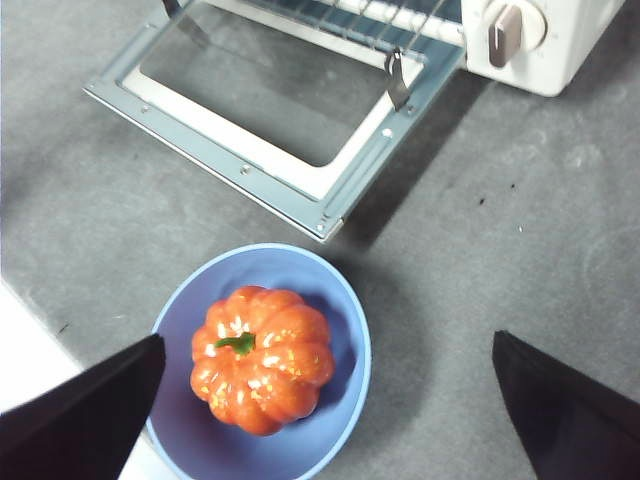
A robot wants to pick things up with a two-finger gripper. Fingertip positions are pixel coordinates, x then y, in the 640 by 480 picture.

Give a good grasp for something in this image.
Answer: [[374, 91], [422, 92]]

